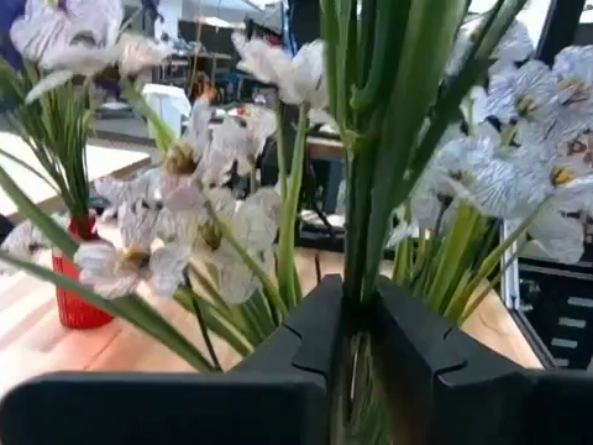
What depth does the camera see pixel column 100, row 422 at? Answer in centimeters. Reply in plain English.
Answer: The distance between the lens and pixel column 100, row 422 is 3.6 cm.
Checking: how far is pixel column 45, row 287 from my camera right now? Answer in centimeters. Reply in plain English.
Answer: In this image, the depth of pixel column 45, row 287 is roughly 52.1 cm.
How far into the scene is pixel column 269, row 407, counting from the camera? Answer in centimeters. Reply in plain English.
Answer: Measured from the camera, pixel column 269, row 407 is 3.4 cm away.
